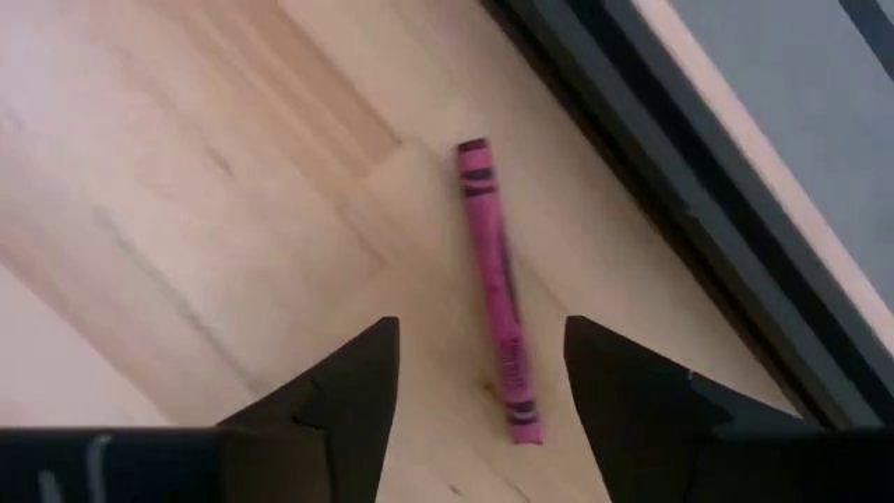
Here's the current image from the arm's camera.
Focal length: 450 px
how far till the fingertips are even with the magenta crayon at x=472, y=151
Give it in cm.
1.9 cm
